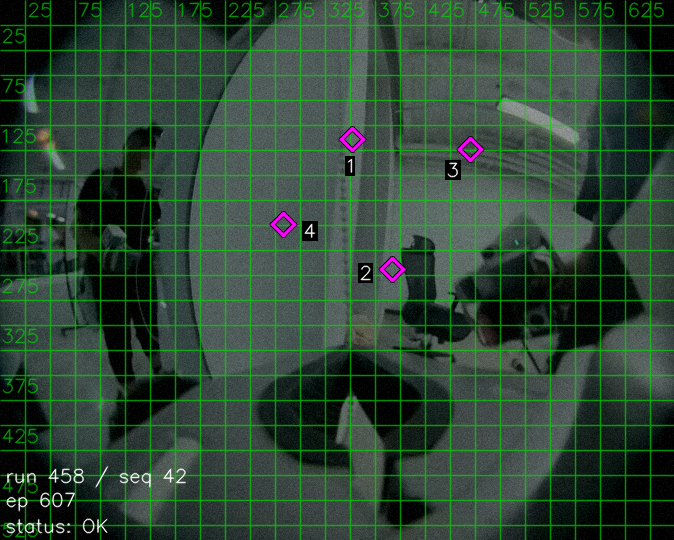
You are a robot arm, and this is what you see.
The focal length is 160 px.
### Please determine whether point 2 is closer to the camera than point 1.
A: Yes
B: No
B

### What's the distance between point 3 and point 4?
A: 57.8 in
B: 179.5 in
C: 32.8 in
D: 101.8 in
D

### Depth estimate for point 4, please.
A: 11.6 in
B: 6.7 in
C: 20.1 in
B

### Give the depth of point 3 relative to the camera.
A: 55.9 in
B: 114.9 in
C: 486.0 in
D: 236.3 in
A

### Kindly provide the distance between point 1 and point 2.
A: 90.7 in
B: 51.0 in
A

